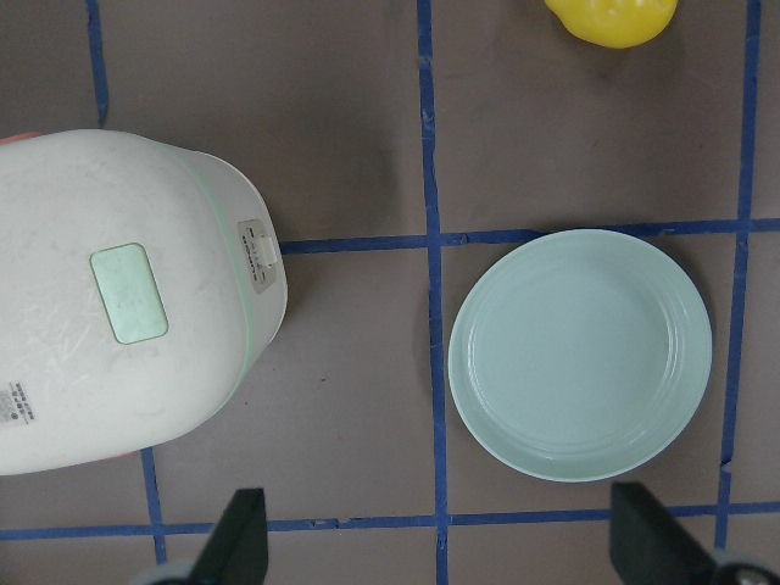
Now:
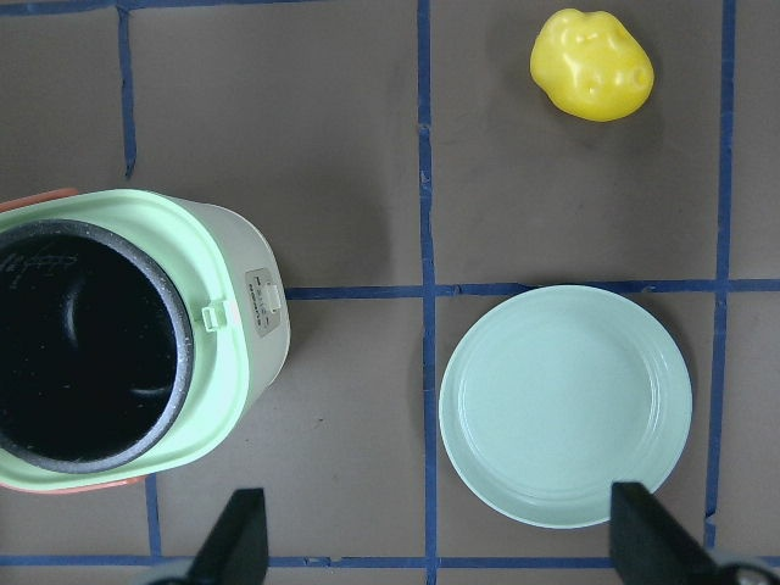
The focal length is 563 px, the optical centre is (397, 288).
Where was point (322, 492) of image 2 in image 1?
[327, 454]
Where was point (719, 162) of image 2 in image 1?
[744, 92]
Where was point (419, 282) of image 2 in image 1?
[423, 231]
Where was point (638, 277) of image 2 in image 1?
[655, 219]
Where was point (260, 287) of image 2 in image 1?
[253, 239]
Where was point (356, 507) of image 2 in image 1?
[363, 468]
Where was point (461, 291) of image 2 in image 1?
[468, 240]
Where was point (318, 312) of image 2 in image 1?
[316, 266]
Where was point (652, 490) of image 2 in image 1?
[669, 440]
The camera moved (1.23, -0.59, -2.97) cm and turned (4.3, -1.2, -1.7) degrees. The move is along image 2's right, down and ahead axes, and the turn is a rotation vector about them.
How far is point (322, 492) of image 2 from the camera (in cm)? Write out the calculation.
In image 1: (327, 454)
Lens distortion: small
Without the rotation = (327, 454) rotated by (-4.3, 1.2, 1.7) degrees = (332, 499)
Shift in x = 332 - 322 = 10 px
Pixels from centre = 332 - 397 = -65 px
Depth = (focal length * move right - pixels from centre * move ahead) / shift = (563 * 1.23 - (-65) * (-2.97)) / 10 = (692.49 - 193.05) / 10 = 499.44 / 10 = 49.9 cm
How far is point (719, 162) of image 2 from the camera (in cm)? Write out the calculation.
In image 1: (744, 92)
Lens distortion: small
Without the rotation = (744, 92) rotated by (-4.3, 1.2, 1.7) degrees = (758, 146)
Shift in x = 758 - 719 = 39 px
Pixels from centre = 758 - 397 = 361 px
Depth = (focal length * move right - pixels from centre * move ahead) / shift = (563 * 1.23 - 361 * (-2.97)) / 39 = (692.49 - (-1072.17)) / 39 = 1764.66 / 39 = 45.2 cm
